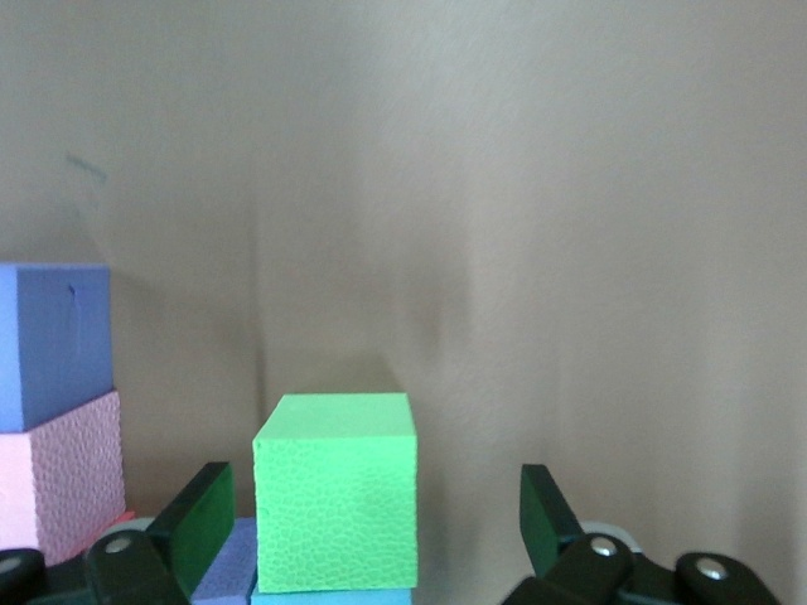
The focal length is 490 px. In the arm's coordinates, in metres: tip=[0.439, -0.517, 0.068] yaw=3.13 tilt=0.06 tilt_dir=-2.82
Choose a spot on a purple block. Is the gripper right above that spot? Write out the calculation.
Purple block: pixel (54, 305)
Going straight down, the gripper lands at: (376, 488)
Offset right in the picture ≈ -0.124 m
Offset up in the picture ≈ 0.064 m
Picture right, in the arm's axes = (cos(yaw), sin(yaw)) = (cos(3.13), sin(3.13)) = (-1.000, 0.012)
Picture up, in the arm's axes = (-sin(yaw), cos(yaw)) = (-0.012, -1.000)
Move = offset right × picture right + offset up × picture up = -0.124 × (-1.000, 0.012) + 0.064 × (-0.012, -1.000) = (0.123, -0.065) m
Target = tip + move = (0.439, -0.517) + (0.123, -0.065) = (0.562, -0.582) m
Length of the move = √(0.123² + (-0.065)²) = 0.139 m
Lined up (within 0.02 m)? 0.139 ≥ 0.02, so no
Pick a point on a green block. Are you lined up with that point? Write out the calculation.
Green block: pixel (334, 454)
Going straight down, the gripper lands at: (376, 488)
Offset right in the picture ≈ -0.013 m
Offset up in the picture ≈ 0.013 m
Picture right, in the arm's axes = (cos(yaw), sin(yaw)) = (cos(3.13), sin(3.13)) = (-1.000, 0.012)
Picture up, in the arm's axes = (-sin(yaw), cos(yaw)) = (-0.012, -1.000)
Move = offset right × picture right + offset up × picture up = -0.013 × (-1.000, 0.012) + 0.013 × (-0.012, -1.000) = (0.013, -0.013) m
Target = tip + move = (0.439, -0.517) + (0.013, -0.013) = (0.452, -0.530) m
Length of the move = √(0.013² + (-0.013)²) = 0.018 m
Lined up (within 0.02 m)? 0.018 < 0.02, so yes
